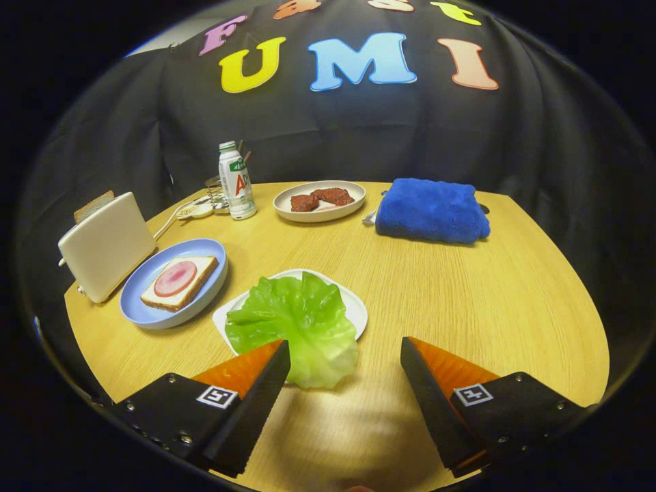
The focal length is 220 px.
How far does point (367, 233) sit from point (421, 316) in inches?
8.57

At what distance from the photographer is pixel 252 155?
0.790 meters

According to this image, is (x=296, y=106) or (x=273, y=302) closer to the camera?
(x=273, y=302)

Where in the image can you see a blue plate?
(140, 307)

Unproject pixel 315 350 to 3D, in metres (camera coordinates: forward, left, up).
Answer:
(0.143, 0.010, -0.085)

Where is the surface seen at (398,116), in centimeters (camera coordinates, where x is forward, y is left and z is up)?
(58.9, -21.9, 49.0)

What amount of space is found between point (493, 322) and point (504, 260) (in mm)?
159

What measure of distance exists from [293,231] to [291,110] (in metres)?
0.582

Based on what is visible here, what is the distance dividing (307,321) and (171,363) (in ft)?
0.606

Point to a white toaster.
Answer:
[106, 246]

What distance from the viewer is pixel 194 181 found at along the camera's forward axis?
3.057ft

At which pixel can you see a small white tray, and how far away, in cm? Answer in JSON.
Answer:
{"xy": [352, 305], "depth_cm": 23.5}

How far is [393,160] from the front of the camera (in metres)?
0.682

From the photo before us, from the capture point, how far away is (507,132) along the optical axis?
0.490 m

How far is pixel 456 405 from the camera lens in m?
0.054

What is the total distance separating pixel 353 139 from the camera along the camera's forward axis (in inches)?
26.68

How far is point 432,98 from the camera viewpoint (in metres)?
0.513

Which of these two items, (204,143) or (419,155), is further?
(204,143)

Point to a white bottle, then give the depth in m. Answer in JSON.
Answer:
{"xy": [236, 181], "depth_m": 0.457}

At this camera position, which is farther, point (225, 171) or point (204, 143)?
point (204, 143)

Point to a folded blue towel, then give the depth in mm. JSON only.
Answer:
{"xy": [433, 210], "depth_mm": 334}

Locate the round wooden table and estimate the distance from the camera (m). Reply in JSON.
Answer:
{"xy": [481, 307], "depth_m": 0.204}

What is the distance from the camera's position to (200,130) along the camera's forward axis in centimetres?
75.6
